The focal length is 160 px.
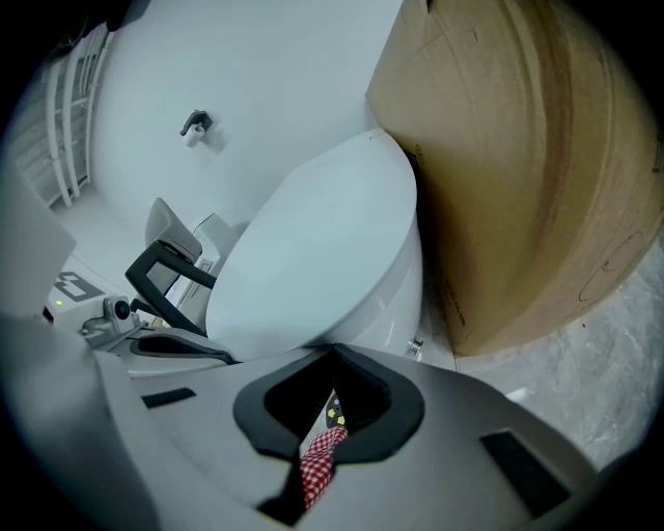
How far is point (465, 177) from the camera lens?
0.12m

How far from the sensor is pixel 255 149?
2.225ft

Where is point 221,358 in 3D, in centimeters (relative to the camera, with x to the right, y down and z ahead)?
(-8.4, 6.8, 9.3)

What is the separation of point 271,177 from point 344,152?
62.3cm

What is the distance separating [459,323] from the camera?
0.27 meters

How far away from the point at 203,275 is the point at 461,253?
0.55m

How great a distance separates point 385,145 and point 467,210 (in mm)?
219

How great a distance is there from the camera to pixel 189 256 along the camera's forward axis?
12.34 inches

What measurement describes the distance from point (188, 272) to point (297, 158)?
2.401 ft

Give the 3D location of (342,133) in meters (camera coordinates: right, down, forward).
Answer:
(0.043, -0.631, 0.602)

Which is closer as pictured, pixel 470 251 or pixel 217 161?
pixel 470 251

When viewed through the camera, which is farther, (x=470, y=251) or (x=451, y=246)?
(x=451, y=246)

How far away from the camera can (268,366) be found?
69 mm

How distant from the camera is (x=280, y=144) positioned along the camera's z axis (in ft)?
2.16

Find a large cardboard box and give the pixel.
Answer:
(519,177)

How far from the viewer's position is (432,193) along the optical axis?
0.754 ft

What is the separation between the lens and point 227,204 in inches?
37.55

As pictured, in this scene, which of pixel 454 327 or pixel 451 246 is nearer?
pixel 451 246
